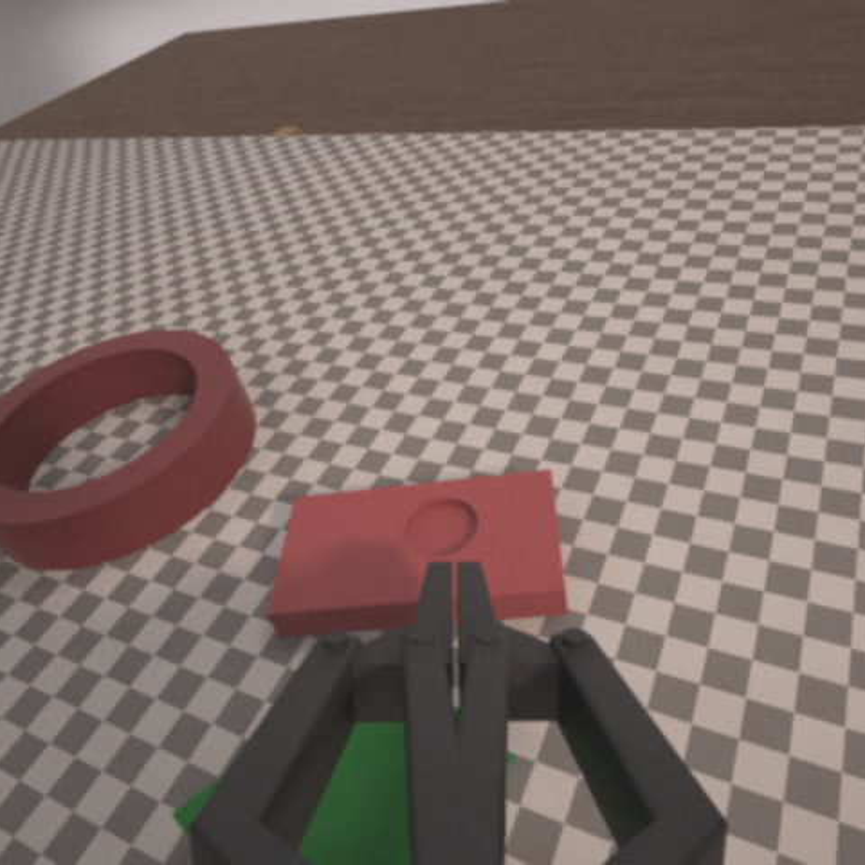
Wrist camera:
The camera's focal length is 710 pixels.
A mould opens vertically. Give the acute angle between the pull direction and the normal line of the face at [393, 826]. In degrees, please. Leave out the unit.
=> 13
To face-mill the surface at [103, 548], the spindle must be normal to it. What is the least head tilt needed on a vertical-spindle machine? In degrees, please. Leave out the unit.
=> 90
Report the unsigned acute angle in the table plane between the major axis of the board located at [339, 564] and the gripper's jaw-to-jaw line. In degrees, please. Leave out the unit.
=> 1
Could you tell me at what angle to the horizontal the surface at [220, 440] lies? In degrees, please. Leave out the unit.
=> 90
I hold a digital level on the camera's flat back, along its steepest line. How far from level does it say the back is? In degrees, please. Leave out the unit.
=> 49
